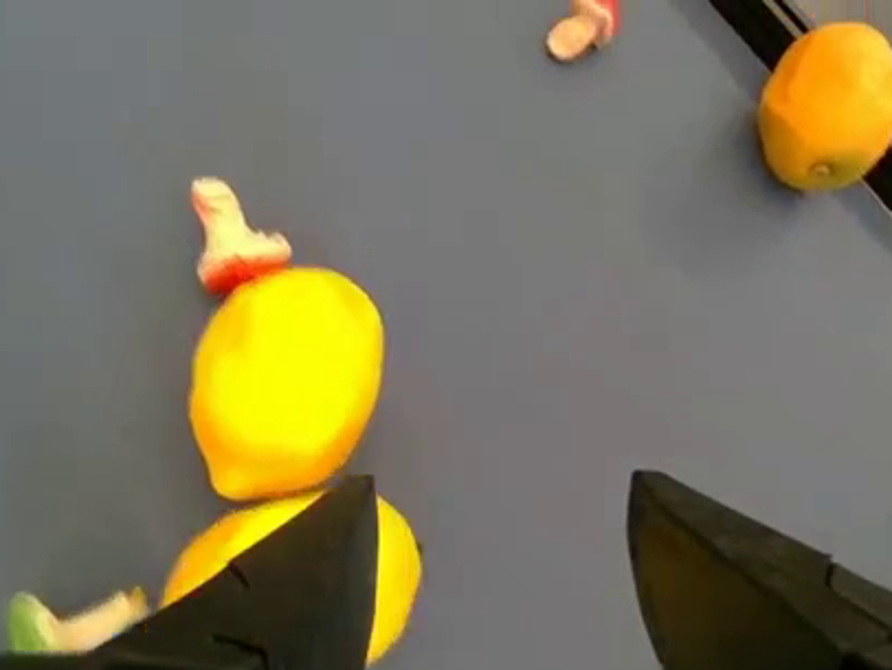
In the camera view, does sliding the orange-yellow fruit seen at (831, 99) away from the yellow lemon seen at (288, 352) mean moving it left or right? right
If the arm picks up the yellow lemon and sets it down on the orange-yellow fruit seen at (831, 99), is its sideways motion in the image leftward? no
Assuming they are the same real size, which would fill less of this camera's frame, the orange-yellow fruit seen at (831, 99) or the yellow lemon? the orange-yellow fruit
